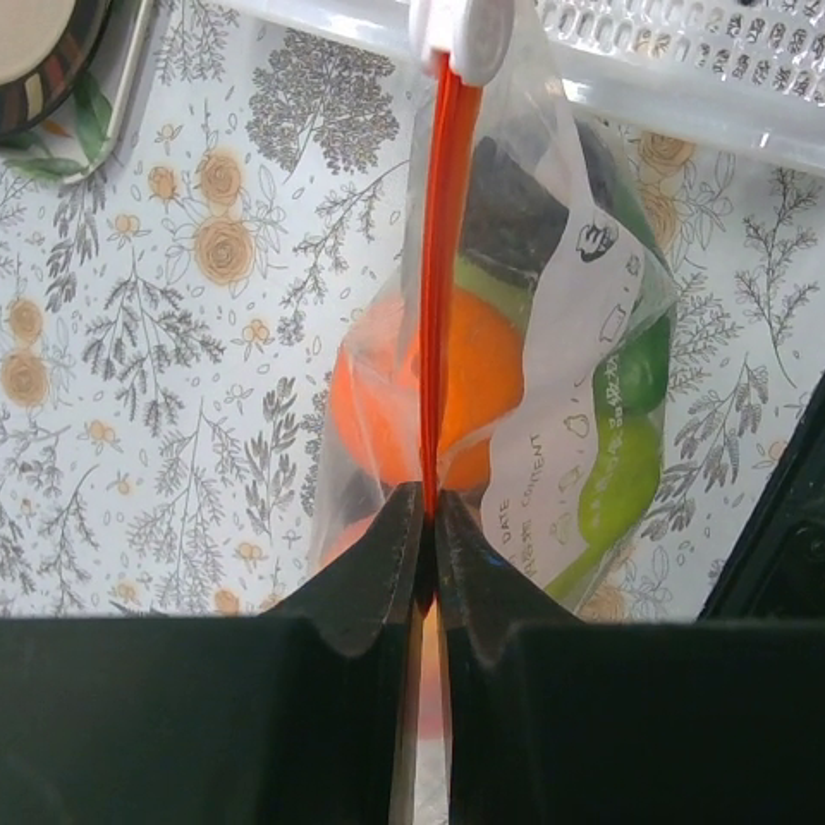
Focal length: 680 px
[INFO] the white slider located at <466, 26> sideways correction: Right by 0.6 cm.
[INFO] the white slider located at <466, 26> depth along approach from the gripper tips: 1.7 cm.
